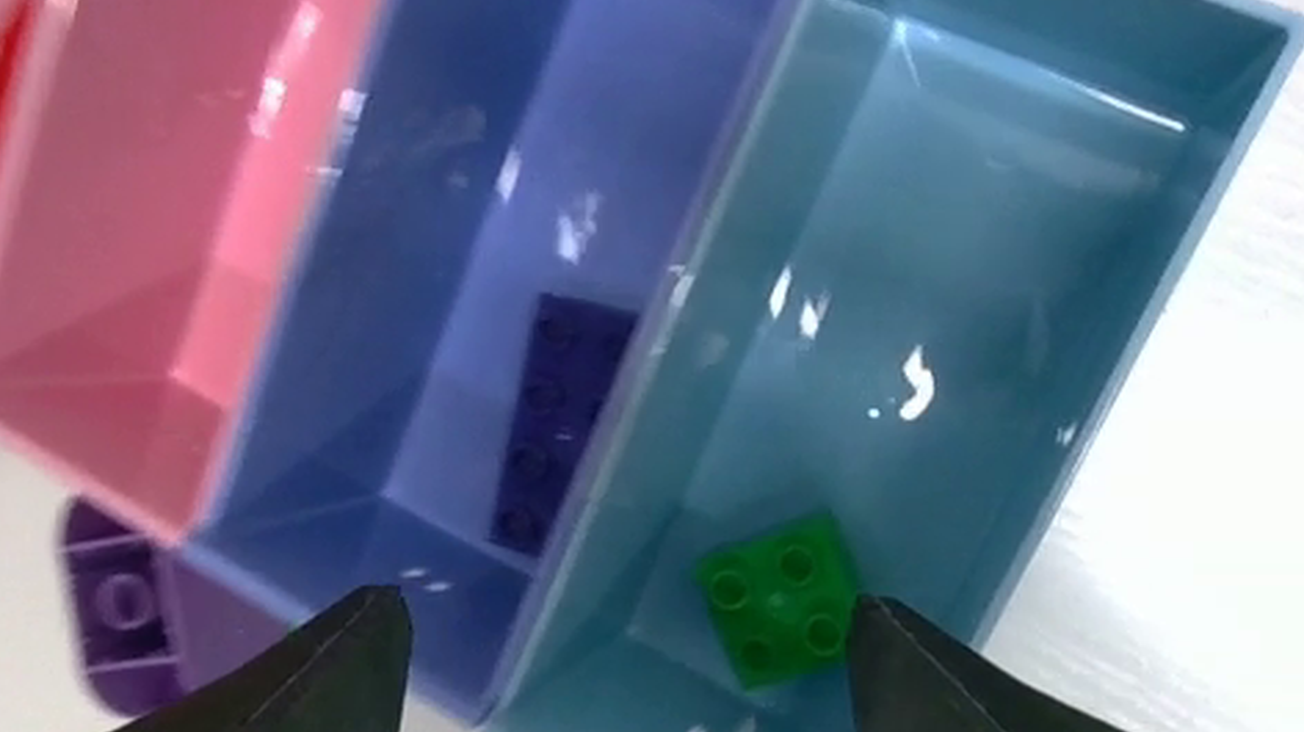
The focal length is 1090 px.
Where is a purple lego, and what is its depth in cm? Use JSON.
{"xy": [578, 343], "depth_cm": 25.9}
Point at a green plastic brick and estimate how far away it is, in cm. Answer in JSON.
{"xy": [780, 589], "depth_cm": 24.1}
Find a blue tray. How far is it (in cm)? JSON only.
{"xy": [1001, 133], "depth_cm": 23.5}
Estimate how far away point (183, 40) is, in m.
0.258
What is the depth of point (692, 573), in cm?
24.6
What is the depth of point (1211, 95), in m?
0.198
